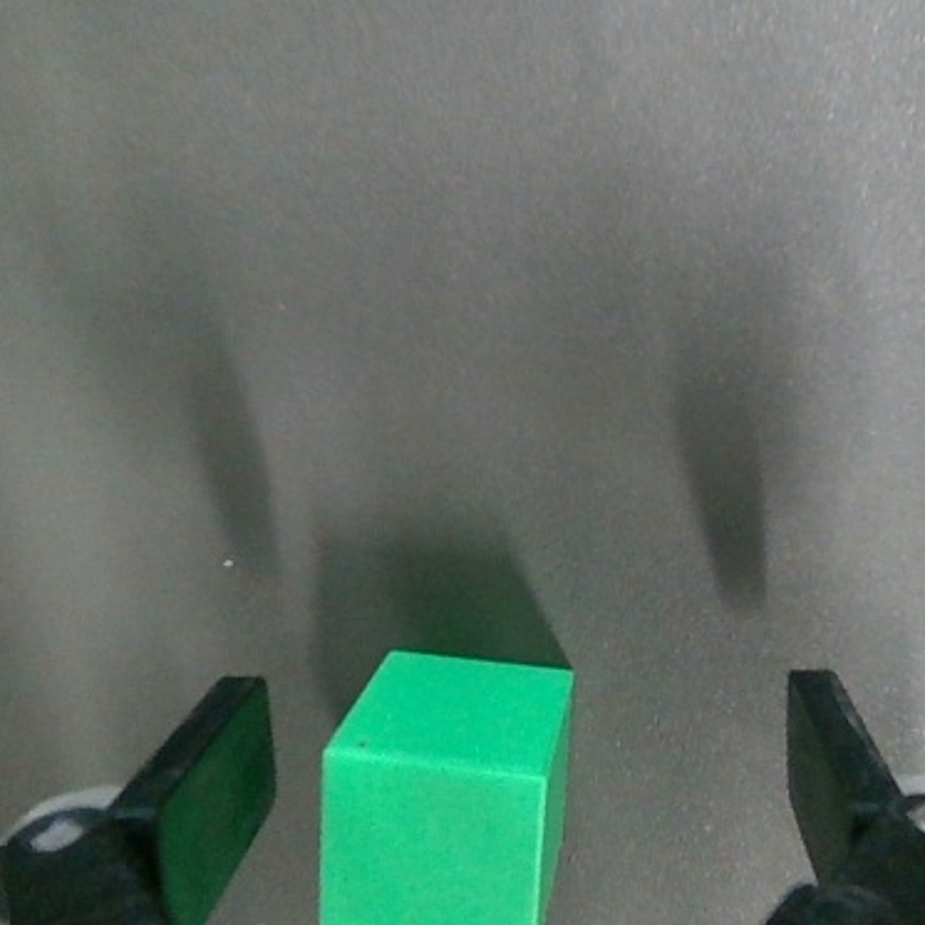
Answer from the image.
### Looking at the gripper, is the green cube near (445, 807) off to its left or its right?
left

